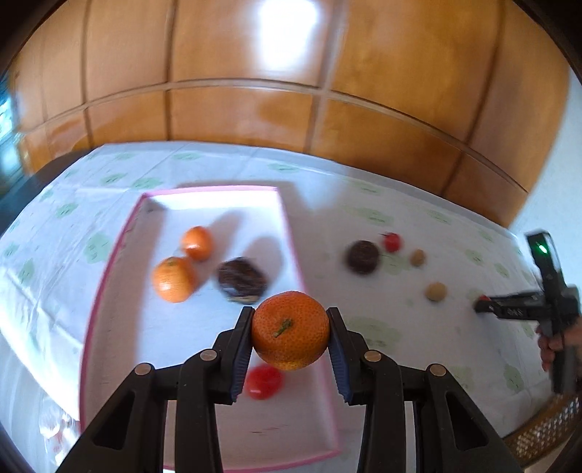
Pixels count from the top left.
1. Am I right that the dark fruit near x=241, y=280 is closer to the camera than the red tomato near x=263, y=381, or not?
No
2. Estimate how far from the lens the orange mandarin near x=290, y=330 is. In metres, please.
0.09 metres.
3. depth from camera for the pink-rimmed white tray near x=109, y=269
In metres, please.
Maybe 0.17 metres.
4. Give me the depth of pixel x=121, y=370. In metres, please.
I'd estimate 0.13 metres.
